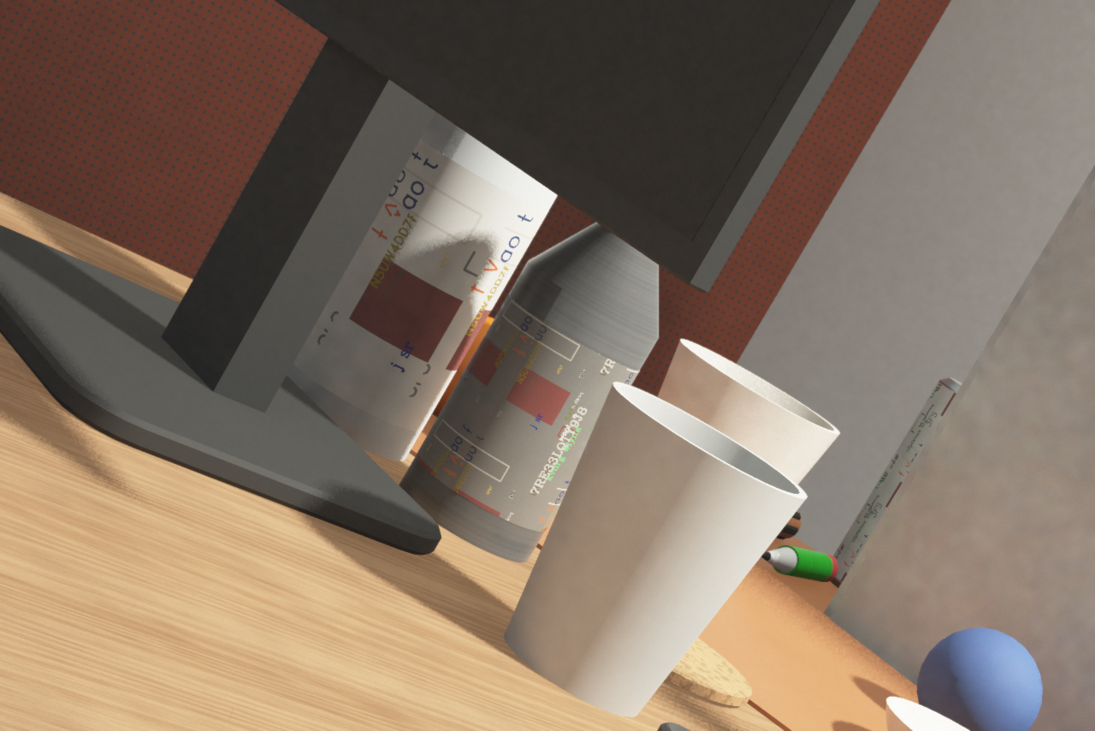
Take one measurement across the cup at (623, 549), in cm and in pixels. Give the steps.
Physical span ≈ 6.5 cm
Edge pixels: (557, 510), (720, 607)
Span in the image = √((720 − 557)² + (607 − 510)²) = 190 px
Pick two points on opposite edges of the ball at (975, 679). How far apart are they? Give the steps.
Physical span ≈ 5.5 cm
Edge pixels: (918, 679), (1040, 679)
Span in the image = 1040 − 918 = 122 px
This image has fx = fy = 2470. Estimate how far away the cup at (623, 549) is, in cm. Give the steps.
Depth = focal length × physical span ÷ span in the image = 2470 × 6.5 ÷ 190 = 84.5 cm
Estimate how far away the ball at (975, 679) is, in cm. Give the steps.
Depth = focal length × physical span ÷ span in the image = 2470 × 5.5 ÷ 122 = 111.4 cm
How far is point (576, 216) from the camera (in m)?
4.177
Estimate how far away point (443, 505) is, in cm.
98.6
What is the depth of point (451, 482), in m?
0.986
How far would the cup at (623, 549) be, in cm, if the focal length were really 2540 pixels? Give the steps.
Depth = focal length × physical span ÷ span in the image = 2540 × 6.5 ÷ 190 = 86.9 cm
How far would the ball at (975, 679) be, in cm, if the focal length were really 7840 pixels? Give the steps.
Depth = focal length × physical span ÷ span in the image = 7840 × 5.5 ÷ 122 = 353.4 cm
